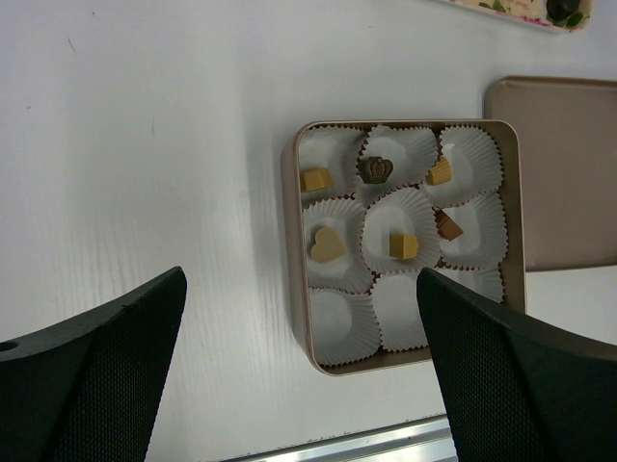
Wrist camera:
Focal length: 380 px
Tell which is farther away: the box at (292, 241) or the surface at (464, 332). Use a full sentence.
Looking at the box at (292, 241) and the surface at (464, 332), the one further back is the box at (292, 241).
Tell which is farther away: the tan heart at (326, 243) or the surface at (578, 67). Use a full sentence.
Looking at the tan heart at (326, 243) and the surface at (578, 67), the one further back is the surface at (578, 67).
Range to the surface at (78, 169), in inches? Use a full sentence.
Measured from the camera, the surface at (78, 169) is 10.9 in away.
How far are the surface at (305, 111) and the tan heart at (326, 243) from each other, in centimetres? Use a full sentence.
The direct distance between the surface at (305, 111) and the tan heart at (326, 243) works out to 11.2 cm.
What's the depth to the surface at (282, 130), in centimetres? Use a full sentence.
Along the camera's viewing axis, the surface at (282, 130) is 31.1 cm out.
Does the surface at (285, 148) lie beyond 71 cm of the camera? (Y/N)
N
